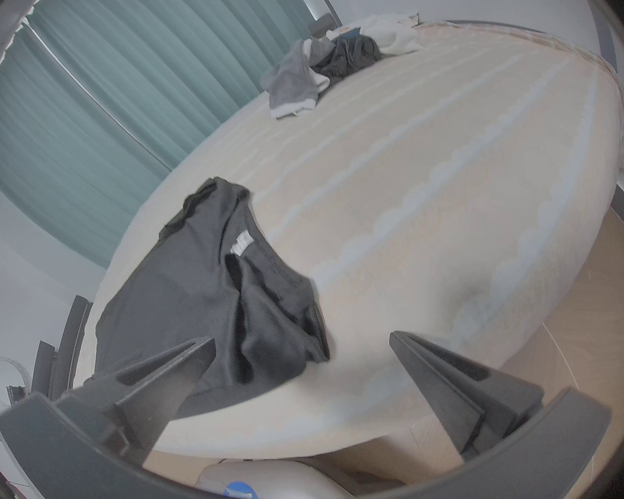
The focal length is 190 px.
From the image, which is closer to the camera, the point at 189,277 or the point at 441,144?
the point at 441,144

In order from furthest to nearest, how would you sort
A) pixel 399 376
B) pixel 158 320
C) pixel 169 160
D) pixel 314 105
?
pixel 169 160
pixel 314 105
pixel 158 320
pixel 399 376

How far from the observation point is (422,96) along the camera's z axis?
0.625 feet

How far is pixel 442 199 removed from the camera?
0.118 m

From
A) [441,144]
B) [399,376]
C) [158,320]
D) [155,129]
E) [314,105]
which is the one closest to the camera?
[399,376]

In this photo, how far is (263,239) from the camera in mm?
180

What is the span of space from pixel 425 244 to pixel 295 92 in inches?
15.73

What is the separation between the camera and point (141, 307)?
250mm

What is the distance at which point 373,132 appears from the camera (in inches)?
7.65

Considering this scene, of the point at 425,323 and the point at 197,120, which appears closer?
the point at 425,323

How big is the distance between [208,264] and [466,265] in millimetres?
247

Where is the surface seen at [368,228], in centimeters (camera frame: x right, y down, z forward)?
(4.1, -1.5, 13.7)

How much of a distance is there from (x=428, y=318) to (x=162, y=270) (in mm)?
363

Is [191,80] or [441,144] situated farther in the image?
[191,80]

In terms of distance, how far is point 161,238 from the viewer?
13.04 inches

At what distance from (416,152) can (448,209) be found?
0.069 m

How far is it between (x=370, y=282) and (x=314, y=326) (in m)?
0.044

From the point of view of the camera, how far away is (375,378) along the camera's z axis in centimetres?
9.0

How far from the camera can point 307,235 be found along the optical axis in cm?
16.1

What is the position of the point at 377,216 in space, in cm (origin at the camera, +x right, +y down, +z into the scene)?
(4.9, -2.4, 13.7)

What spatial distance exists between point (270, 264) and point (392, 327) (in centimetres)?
10.5

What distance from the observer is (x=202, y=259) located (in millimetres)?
226

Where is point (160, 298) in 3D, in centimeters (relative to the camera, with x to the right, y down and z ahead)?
(-22.3, 7.5, 23.1)
